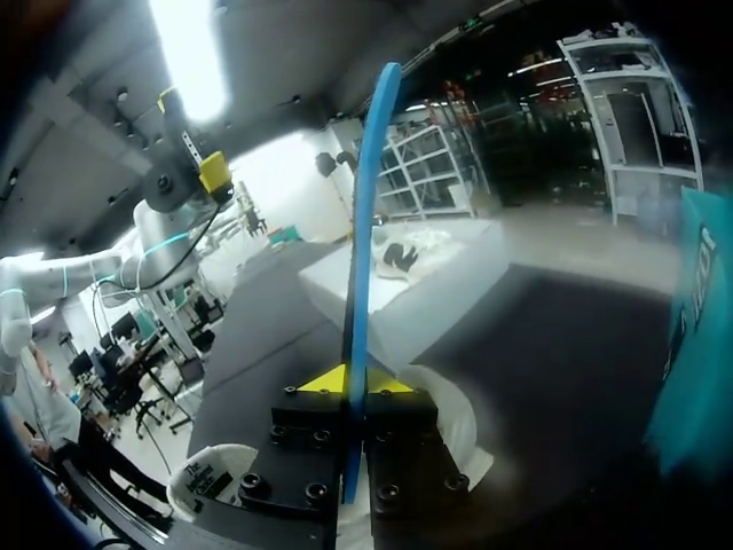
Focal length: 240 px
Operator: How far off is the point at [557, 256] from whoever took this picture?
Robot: From the viewpoint of this photo, the point at [557, 256] is 1461mm away.
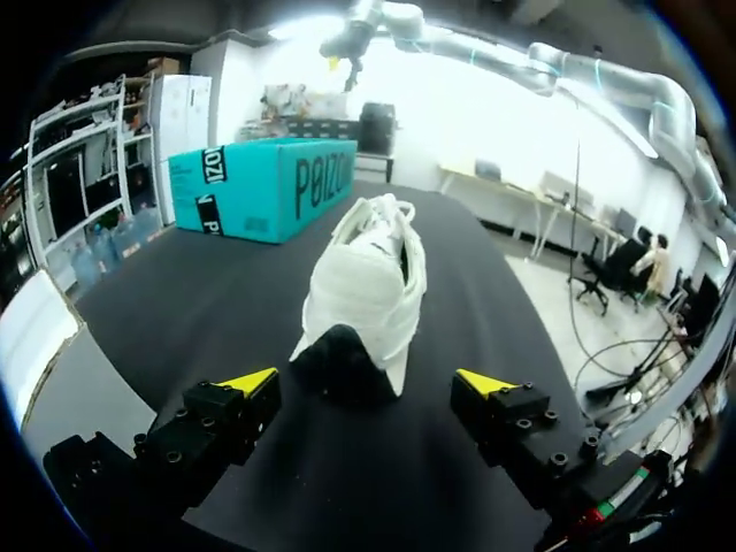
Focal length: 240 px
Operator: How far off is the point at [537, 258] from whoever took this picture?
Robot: From the viewpoint of this photo, the point at [537, 258] is 2498mm away.
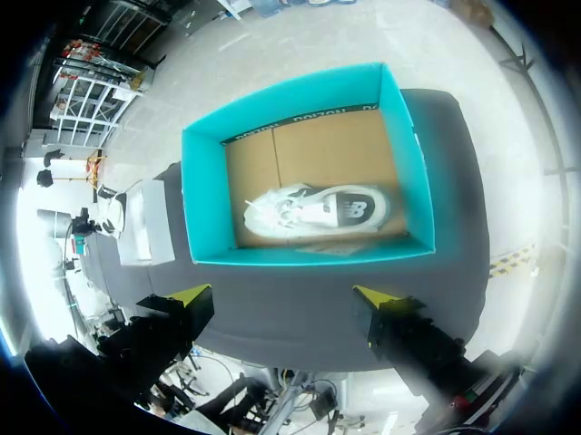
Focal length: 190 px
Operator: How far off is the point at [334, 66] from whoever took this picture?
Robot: From the viewpoint of this photo, the point at [334, 66] is 1027mm away.
